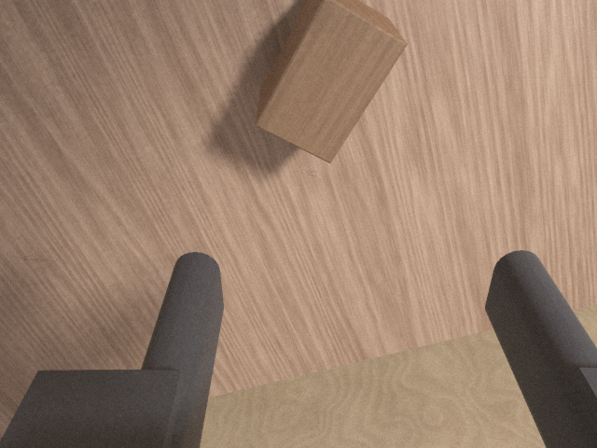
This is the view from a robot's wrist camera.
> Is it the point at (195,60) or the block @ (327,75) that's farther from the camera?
the point at (195,60)
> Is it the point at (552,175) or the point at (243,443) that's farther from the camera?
the point at (243,443)
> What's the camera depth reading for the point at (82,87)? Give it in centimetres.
22.5 cm
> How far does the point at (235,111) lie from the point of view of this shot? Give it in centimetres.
23.2 cm
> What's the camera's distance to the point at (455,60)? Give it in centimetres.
22.1 cm
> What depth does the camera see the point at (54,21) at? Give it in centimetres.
21.0 cm
